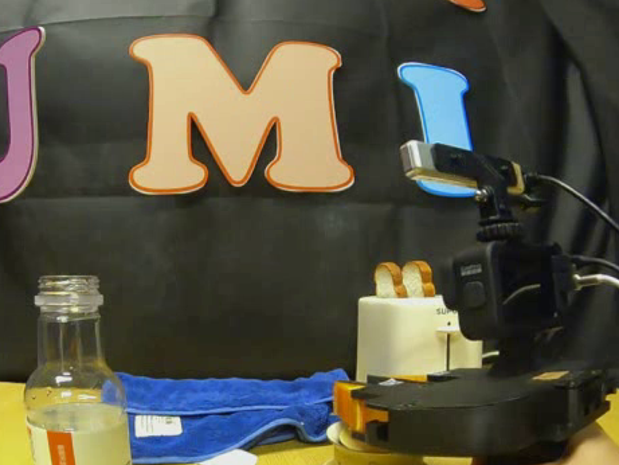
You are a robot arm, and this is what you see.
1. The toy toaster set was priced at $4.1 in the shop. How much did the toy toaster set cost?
$4.1
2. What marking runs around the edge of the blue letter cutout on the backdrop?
A darker blue outline runs just inside its edge.
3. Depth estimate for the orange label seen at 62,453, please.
16.9 centimetres
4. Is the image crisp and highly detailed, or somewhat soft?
Somewhat soft
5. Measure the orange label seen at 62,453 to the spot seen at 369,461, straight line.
21.1 centimetres
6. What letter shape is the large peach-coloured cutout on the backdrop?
It is shaped like a capital M.
